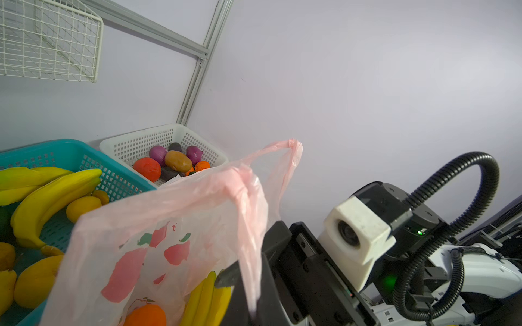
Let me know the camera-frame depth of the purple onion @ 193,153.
27.6 inches

